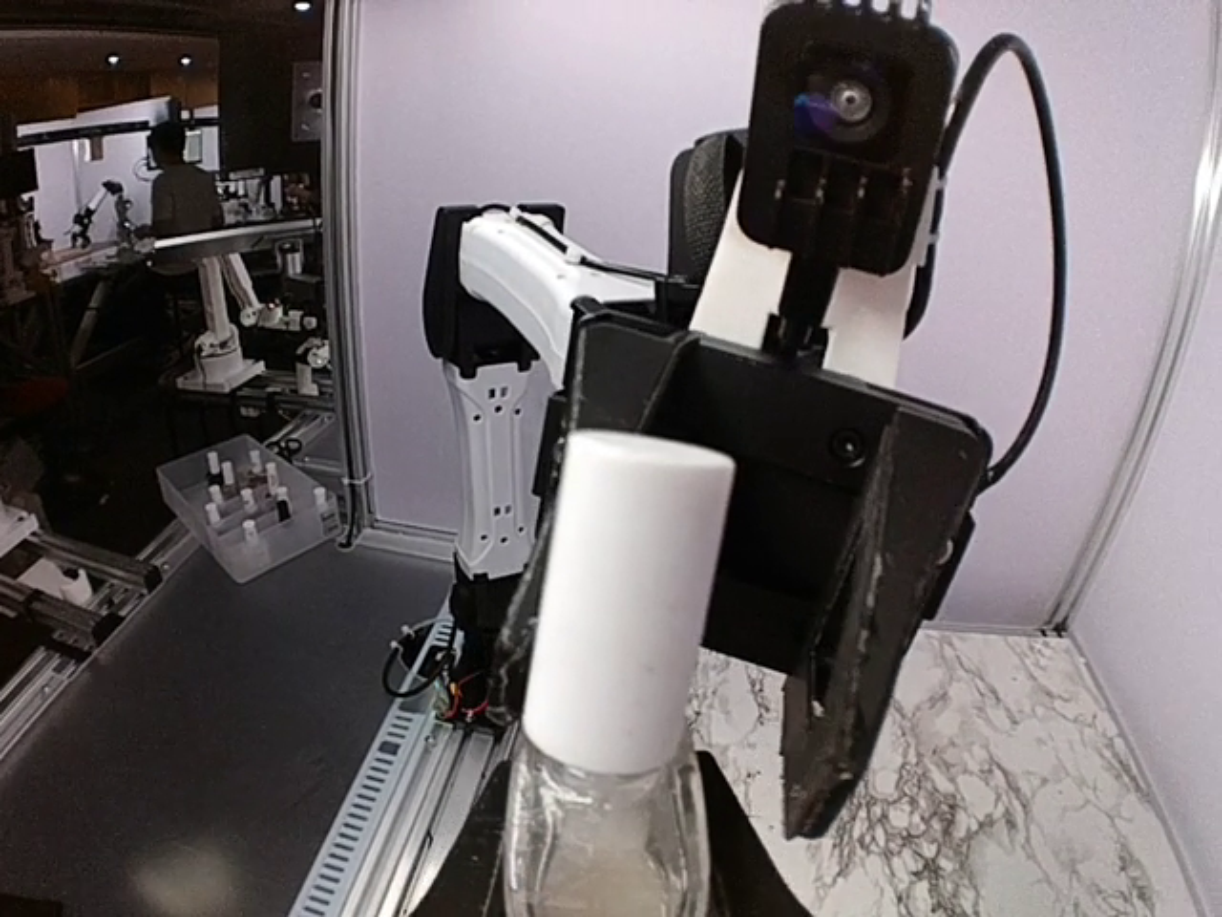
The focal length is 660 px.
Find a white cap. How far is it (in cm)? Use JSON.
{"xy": [642, 501], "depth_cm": 5.3}
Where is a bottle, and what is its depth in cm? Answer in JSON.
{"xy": [604, 816], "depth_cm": 5.9}
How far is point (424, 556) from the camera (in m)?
0.830
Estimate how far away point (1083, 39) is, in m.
0.493
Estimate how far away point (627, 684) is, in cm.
5.6
